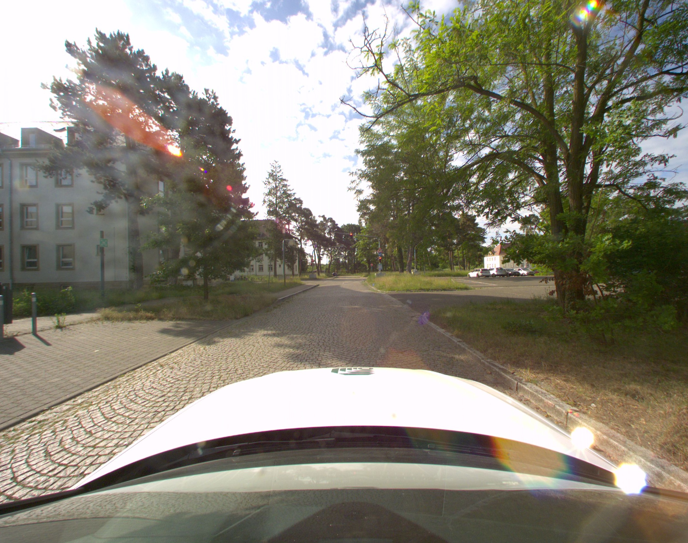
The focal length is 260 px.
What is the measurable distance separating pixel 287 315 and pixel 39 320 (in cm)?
826

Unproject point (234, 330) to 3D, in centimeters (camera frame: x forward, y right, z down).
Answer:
(728, -323, 169)

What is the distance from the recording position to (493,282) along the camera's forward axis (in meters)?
24.3

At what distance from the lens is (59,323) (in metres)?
7.88

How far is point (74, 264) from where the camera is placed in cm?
2634

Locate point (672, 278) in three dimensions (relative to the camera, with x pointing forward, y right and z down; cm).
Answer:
(501, 630, 17)

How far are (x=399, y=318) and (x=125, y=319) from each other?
9.51m

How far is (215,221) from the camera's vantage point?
11.5m

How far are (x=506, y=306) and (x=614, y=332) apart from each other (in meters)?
3.21

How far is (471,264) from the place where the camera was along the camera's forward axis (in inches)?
361

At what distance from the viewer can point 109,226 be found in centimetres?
2180

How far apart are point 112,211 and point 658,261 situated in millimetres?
31800

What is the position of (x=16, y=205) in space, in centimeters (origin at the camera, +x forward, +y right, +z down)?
(2188, -2820, -538)

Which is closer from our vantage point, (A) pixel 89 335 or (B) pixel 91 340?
(B) pixel 91 340

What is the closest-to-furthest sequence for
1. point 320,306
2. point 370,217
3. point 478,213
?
point 478,213 → point 370,217 → point 320,306

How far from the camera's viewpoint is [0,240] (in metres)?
21.8

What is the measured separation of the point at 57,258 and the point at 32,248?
278cm

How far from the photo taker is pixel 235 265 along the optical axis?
1214cm

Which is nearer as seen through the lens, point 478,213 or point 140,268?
point 478,213

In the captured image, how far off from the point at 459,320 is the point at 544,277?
7.43 feet

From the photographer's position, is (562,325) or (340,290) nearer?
(562,325)

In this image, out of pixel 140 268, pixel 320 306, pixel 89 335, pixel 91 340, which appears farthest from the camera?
pixel 140 268

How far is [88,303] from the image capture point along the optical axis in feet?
36.5
